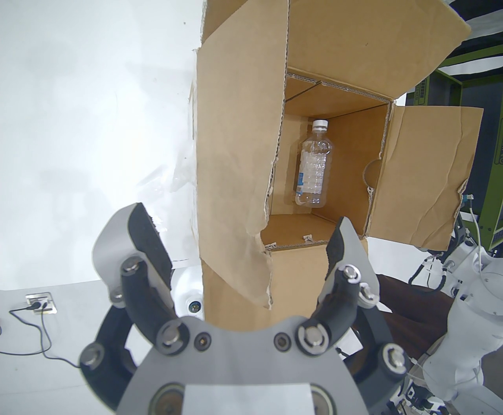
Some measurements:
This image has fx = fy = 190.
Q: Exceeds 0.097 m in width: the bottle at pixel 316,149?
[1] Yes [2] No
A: 2
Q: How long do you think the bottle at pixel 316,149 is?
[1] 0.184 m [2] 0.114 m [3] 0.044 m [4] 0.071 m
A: 1
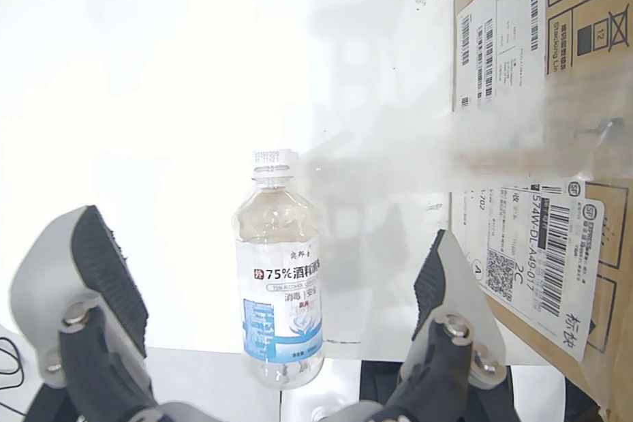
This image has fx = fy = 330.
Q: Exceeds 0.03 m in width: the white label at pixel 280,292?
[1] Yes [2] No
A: 1
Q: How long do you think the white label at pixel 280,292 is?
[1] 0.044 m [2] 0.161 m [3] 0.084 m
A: 3
